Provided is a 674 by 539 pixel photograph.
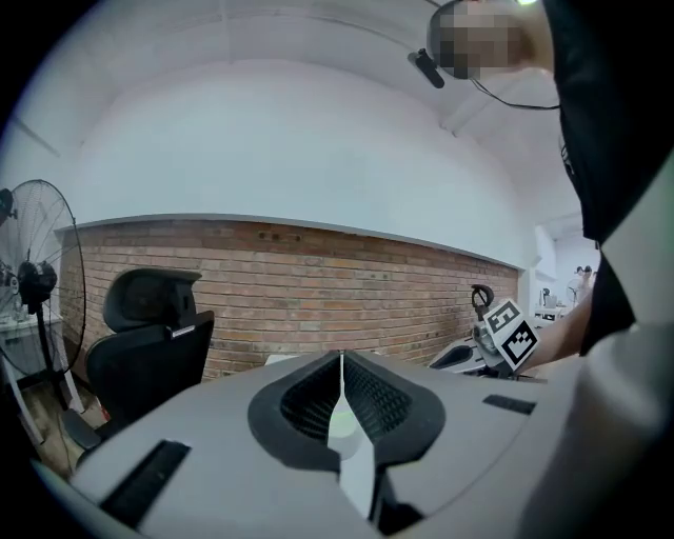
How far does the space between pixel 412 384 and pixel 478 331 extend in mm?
260

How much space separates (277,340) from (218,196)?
0.781 metres

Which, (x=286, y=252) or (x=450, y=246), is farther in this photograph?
(x=450, y=246)

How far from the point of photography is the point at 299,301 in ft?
2.666

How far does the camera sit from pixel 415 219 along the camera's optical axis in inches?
35.30

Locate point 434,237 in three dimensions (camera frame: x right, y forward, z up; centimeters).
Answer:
(61.5, 93.0, 21.4)

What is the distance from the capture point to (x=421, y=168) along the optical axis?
961 millimetres

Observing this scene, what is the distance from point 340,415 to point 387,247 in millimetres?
888

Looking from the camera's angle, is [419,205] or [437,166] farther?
[437,166]

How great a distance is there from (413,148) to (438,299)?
1161mm

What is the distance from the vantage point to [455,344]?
249 mm

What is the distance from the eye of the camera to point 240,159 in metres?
0.647

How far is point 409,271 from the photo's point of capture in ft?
3.340

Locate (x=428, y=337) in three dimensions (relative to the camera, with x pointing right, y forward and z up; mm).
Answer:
(652, 1031, -494)

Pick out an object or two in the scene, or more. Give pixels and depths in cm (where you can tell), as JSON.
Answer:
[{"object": "brick wall", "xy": [317, 296], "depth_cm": 84.1}, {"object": "fan", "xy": [26, 285]}]

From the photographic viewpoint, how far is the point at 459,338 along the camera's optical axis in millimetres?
1137

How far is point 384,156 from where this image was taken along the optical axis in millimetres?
879

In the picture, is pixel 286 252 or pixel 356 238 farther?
pixel 356 238
